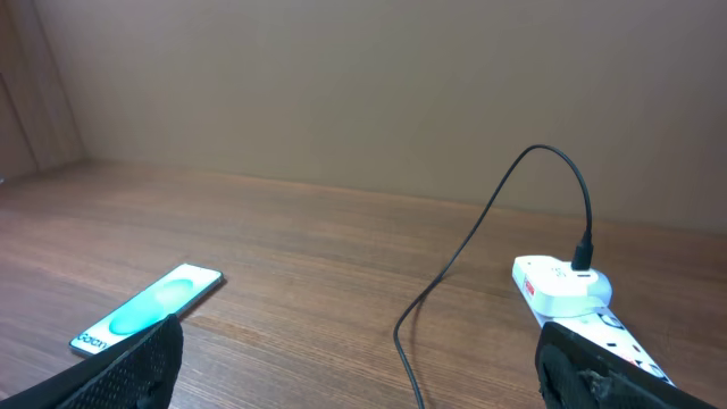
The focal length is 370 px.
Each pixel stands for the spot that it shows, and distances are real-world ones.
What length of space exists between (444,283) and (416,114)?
28.9 centimetres

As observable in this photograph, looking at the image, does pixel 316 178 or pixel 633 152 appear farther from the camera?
pixel 316 178

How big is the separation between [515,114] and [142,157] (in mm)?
811

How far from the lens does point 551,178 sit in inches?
21.82

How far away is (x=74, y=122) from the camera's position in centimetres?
90.0

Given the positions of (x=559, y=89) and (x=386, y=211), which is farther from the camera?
(x=386, y=211)

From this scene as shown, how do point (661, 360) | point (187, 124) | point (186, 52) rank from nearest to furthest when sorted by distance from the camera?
point (661, 360), point (186, 52), point (187, 124)

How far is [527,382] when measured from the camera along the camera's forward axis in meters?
0.298

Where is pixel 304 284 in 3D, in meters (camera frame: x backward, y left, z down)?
(-0.427, 0.063, 0.094)

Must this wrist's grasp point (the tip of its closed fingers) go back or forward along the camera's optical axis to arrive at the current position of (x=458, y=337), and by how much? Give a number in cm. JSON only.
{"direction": "forward", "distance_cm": 24.9}

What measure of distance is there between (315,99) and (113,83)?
0.500 meters

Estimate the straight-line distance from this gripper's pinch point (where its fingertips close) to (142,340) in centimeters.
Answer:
5.0

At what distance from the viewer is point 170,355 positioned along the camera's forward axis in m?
0.090

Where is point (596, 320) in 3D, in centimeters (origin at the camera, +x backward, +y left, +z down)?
(-32.0, -20.8, 10.3)

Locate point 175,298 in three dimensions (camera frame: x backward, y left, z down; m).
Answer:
(-0.398, 0.200, 0.103)

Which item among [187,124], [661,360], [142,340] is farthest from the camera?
[187,124]

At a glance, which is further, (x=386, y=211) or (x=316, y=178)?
(x=316, y=178)

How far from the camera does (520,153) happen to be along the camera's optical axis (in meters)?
0.551

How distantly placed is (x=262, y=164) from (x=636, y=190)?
2.078 feet

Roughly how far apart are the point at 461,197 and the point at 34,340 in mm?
573

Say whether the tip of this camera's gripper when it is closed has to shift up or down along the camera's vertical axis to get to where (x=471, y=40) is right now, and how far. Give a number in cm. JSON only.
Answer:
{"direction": "up", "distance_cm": 26.5}

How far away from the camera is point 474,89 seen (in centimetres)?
54.2

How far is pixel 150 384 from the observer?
82 mm

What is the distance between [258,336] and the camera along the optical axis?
352 mm

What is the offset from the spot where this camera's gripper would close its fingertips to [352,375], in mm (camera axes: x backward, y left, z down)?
(-215, 6, 110)

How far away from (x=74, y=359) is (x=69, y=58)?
2.569ft

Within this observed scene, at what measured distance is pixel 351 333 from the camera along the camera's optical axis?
0.354 meters
